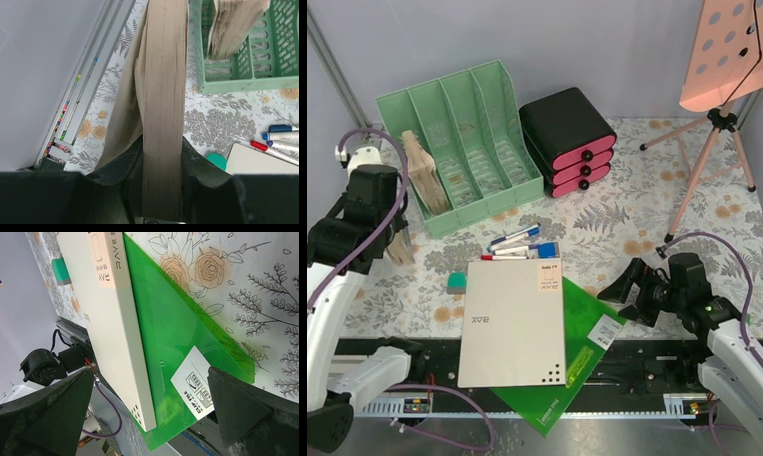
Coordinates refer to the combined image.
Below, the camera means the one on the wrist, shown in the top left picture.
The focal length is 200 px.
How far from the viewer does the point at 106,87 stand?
0.448m

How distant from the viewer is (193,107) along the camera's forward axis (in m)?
0.413

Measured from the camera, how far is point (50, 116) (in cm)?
48.7

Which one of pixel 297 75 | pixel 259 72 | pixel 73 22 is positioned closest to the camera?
pixel 297 75

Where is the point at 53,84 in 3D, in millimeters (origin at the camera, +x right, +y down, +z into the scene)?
(-209, -58, 455)

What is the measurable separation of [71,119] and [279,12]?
0.489 metres

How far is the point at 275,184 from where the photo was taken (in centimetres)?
3.1

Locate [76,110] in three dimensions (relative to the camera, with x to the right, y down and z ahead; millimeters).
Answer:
(-168, -4, 479)

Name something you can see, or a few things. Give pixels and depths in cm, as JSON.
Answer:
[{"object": "thick book", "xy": [162, 84], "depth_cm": 10.6}]

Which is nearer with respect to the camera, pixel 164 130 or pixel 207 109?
pixel 164 130

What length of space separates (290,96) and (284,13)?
160 millimetres

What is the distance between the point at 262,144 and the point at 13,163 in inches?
19.88

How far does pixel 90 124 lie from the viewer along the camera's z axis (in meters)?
0.445

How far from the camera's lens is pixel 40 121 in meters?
0.460

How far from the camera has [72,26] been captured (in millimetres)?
438

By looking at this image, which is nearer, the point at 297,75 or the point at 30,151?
the point at 297,75

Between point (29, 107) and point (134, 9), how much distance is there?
30.4 cm

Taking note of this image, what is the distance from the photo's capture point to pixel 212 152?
15.60 inches
